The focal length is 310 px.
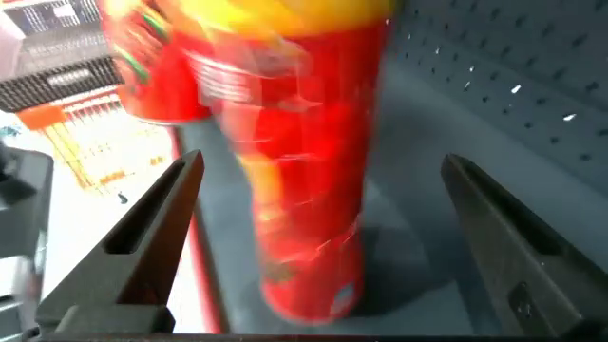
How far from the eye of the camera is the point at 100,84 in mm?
651

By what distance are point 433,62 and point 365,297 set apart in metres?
0.296

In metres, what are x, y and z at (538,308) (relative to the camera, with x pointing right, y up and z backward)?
(0.055, -0.032, -0.072)

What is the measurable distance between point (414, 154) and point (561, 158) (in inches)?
4.72

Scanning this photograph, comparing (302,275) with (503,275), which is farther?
(302,275)

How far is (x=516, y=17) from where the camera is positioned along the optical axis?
266mm

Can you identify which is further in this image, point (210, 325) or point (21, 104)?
point (21, 104)

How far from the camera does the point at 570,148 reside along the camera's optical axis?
25.5cm

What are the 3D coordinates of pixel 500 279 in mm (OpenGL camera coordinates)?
(55, -31, -86)

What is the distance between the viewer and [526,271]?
0.075 metres

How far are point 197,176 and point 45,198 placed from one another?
41.0 centimetres

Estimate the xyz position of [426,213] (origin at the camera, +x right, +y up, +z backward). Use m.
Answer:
(0.096, -0.034, -0.242)

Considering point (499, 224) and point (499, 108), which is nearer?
point (499, 224)

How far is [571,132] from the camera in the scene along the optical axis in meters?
0.251

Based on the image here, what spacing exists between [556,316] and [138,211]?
0.345ft

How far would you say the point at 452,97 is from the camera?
1.164 ft

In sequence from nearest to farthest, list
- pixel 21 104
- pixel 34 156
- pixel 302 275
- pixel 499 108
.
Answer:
1. pixel 302 275
2. pixel 499 108
3. pixel 34 156
4. pixel 21 104

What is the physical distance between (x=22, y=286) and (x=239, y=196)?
0.273 meters

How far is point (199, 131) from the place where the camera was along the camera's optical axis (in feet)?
1.079

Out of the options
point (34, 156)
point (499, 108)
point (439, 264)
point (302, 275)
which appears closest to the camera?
point (302, 275)

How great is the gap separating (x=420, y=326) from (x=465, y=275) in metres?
0.049

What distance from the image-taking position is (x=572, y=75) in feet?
0.783

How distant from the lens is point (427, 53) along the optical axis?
0.374 metres
